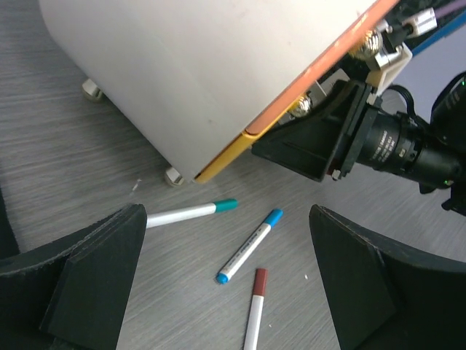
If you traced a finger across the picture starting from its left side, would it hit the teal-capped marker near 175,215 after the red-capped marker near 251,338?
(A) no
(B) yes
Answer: (A) no
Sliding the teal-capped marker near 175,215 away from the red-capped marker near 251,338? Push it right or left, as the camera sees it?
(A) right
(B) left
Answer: (B) left
